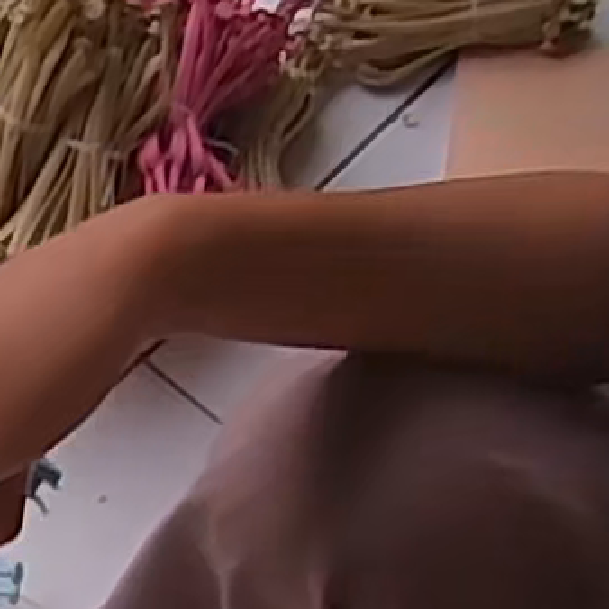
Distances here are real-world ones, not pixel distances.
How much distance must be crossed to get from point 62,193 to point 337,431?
0.436m

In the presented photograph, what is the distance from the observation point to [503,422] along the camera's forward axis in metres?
0.381

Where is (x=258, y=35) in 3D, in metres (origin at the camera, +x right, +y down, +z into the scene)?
(-0.031, -0.183, 0.849)

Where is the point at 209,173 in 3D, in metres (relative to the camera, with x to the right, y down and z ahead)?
(-0.060, -0.083, 0.787)

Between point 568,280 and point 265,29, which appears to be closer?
point 568,280

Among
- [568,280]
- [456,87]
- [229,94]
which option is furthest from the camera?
[456,87]

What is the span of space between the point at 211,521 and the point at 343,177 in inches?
21.39

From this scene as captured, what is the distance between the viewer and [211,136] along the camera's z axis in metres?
0.844

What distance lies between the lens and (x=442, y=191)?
38.1 centimetres

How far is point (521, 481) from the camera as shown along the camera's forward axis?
373 mm

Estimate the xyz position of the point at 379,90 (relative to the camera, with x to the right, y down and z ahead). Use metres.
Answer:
(0.054, -0.157, 0.926)

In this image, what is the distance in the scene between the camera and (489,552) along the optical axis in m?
0.373

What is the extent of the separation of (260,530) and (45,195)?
433 millimetres

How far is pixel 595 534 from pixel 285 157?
54.6 centimetres

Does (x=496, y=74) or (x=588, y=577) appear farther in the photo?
(x=496, y=74)

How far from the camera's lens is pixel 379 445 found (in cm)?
36.7

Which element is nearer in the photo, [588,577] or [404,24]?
[588,577]

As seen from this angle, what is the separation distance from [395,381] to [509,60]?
0.605 m

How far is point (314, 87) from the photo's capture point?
35.57 inches

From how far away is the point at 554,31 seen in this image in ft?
3.043

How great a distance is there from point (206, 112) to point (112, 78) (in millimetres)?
95

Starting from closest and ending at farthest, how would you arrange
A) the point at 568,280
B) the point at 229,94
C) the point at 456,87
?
the point at 568,280, the point at 229,94, the point at 456,87

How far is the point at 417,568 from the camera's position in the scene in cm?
36.7
